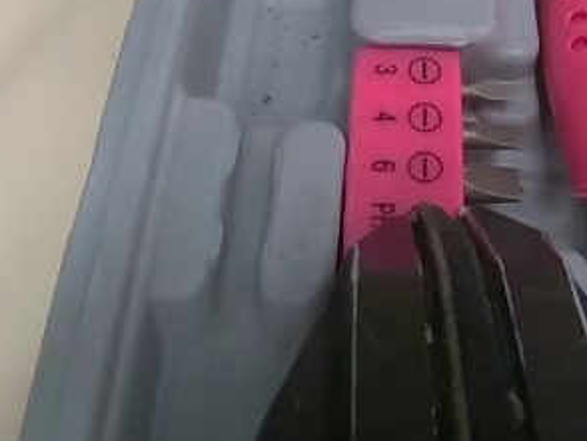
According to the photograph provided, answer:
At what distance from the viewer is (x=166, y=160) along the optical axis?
0.359ft

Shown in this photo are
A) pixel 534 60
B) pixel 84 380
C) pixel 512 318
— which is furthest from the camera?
pixel 534 60

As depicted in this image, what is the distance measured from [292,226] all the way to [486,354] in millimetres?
46

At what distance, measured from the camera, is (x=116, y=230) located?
0.330ft

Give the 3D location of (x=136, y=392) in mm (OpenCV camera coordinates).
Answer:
(-18, 20, 98)

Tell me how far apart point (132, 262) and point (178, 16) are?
0.038m

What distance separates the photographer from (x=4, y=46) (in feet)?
0.480

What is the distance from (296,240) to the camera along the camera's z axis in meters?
0.105

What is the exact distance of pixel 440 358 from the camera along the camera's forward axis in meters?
0.064

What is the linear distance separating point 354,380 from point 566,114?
63mm

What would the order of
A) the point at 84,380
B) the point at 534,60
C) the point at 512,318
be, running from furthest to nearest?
the point at 534,60 > the point at 84,380 > the point at 512,318

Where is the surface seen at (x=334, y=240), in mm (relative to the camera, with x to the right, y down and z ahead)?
(5, 3, 104)

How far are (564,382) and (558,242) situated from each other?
0.170 feet

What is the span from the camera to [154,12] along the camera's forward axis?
11.5 cm

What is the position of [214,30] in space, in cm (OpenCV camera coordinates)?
(-1.3, -3.0, 12.5)

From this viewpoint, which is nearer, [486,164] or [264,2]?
[486,164]

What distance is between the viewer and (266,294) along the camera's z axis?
0.340ft

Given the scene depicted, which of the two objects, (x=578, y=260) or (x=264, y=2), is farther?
(x=264, y=2)

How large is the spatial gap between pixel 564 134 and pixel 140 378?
6.6cm

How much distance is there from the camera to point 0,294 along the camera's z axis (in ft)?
0.421

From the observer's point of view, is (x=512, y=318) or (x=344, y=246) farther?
(x=344, y=246)

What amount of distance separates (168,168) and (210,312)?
21 mm

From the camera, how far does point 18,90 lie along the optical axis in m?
0.143
